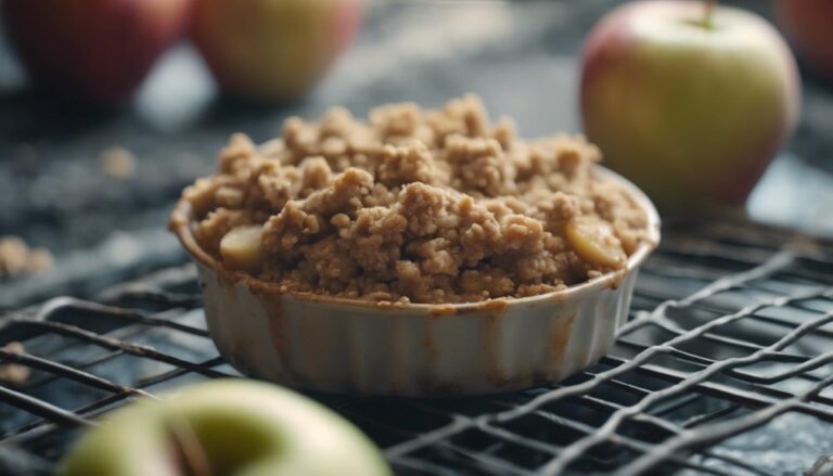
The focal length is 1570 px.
Question: What's the overall length of the brown sugar crumble in cm?
Answer: 13.9 cm

